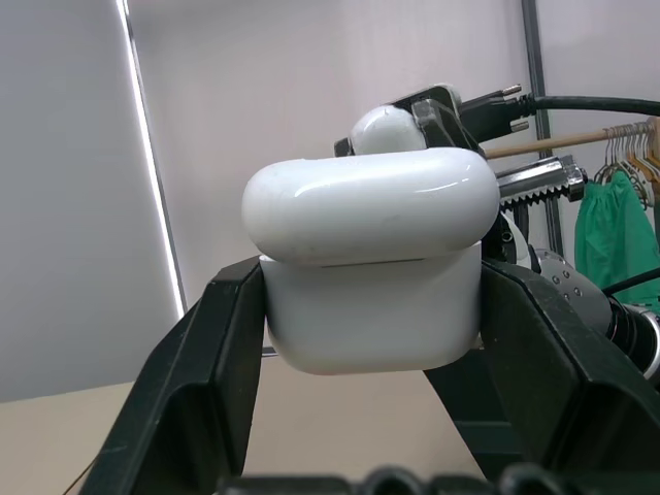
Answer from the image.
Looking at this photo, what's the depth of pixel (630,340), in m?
Somewhere near 0.259 m.
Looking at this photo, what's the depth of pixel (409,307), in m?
Somewhere near 0.089 m.
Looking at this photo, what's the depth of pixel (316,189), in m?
Somewhere near 0.076 m.
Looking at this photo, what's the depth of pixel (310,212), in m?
Somewhere near 0.075 m.
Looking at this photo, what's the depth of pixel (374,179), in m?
Somewhere near 0.075 m.
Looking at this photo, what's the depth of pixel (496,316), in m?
Somewhere near 0.085 m.
